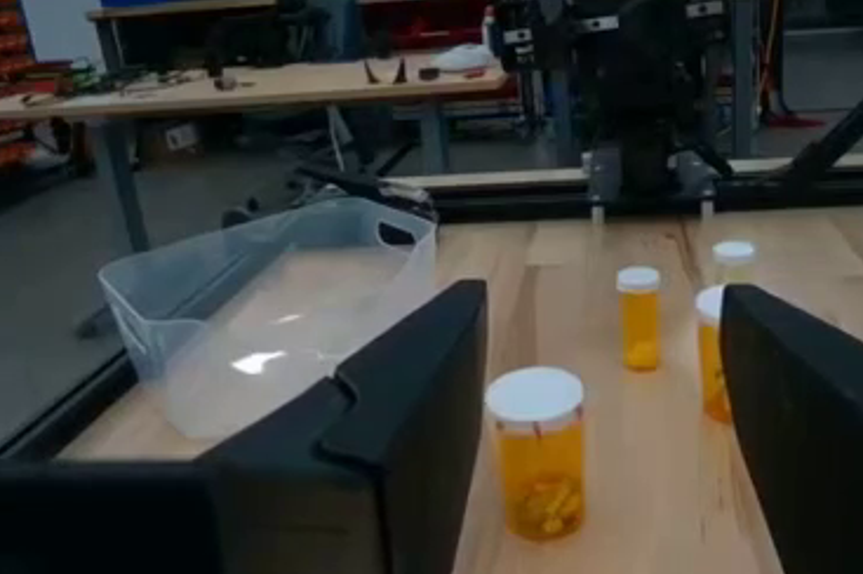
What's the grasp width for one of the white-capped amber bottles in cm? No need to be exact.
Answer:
4
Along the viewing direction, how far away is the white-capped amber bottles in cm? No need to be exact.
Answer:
34
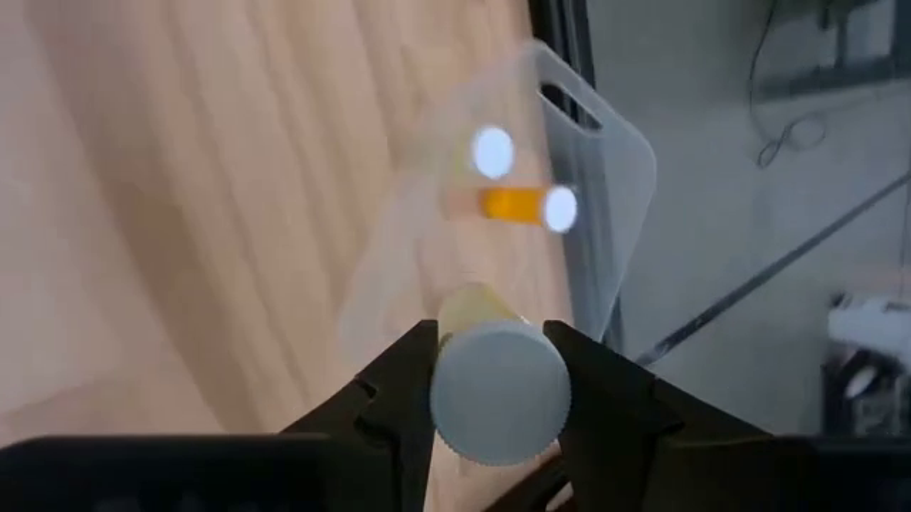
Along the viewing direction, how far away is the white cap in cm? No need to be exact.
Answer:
8
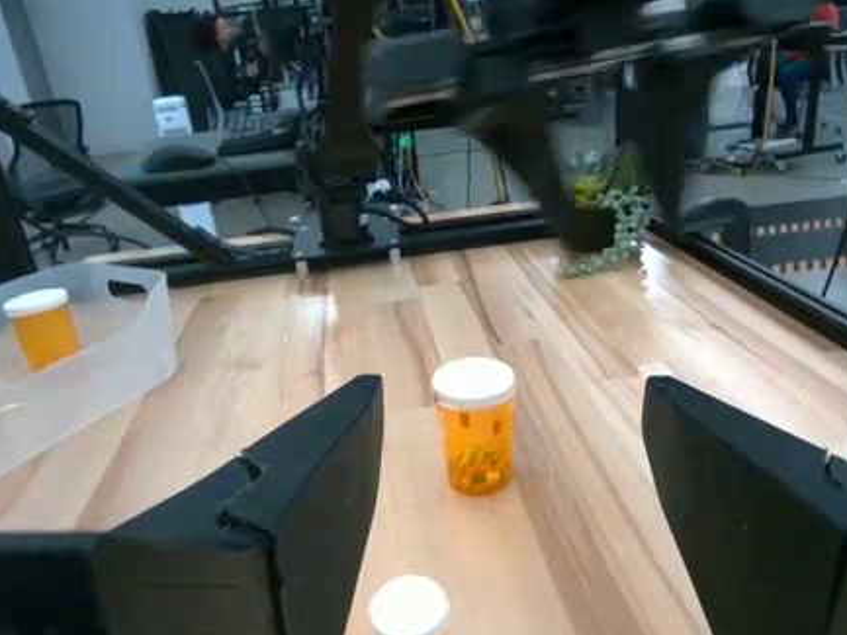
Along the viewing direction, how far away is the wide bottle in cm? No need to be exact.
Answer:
34
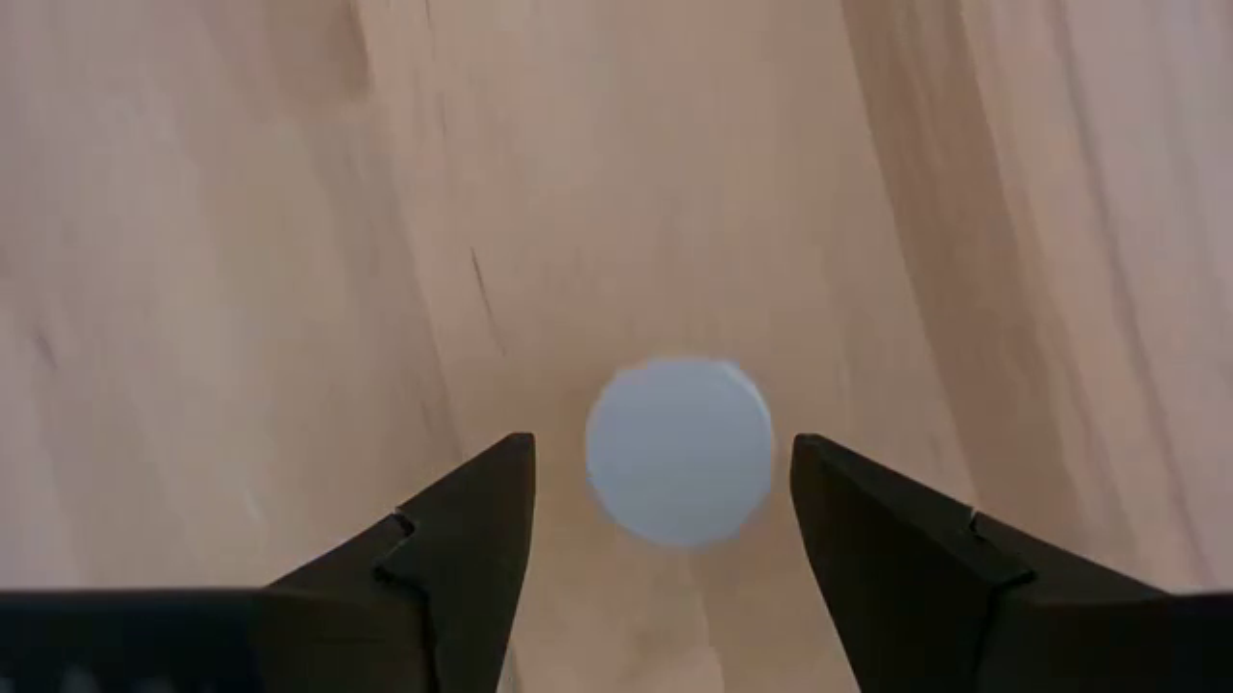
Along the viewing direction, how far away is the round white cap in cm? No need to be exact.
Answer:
9
